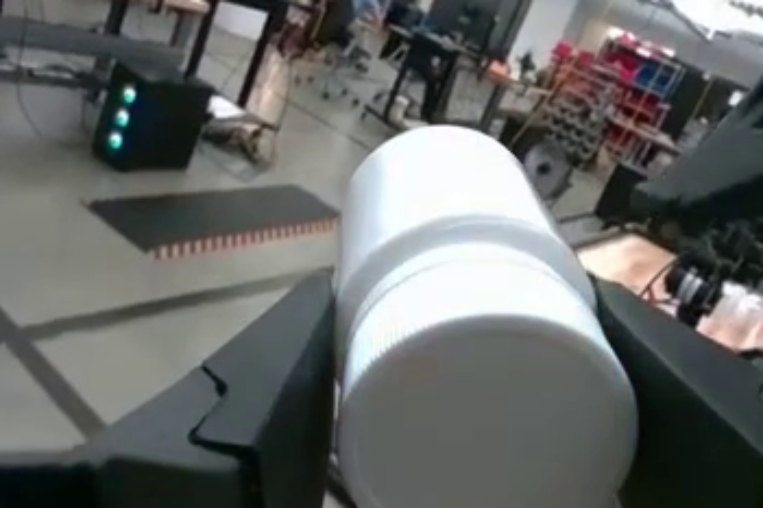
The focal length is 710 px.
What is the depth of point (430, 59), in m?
6.165
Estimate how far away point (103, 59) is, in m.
3.835
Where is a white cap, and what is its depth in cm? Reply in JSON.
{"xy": [487, 400], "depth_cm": 8.2}
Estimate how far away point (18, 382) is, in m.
1.970
